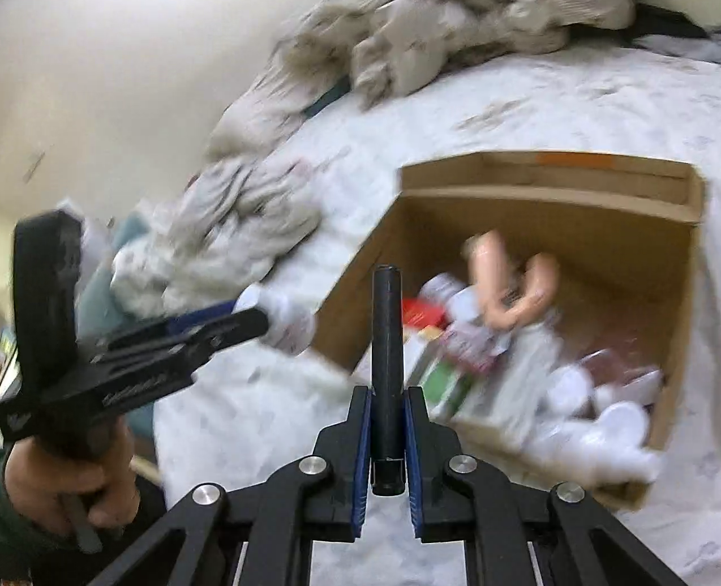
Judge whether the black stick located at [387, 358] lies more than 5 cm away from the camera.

yes

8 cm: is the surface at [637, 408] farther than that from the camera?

yes

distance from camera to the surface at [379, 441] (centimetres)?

~10.3 cm

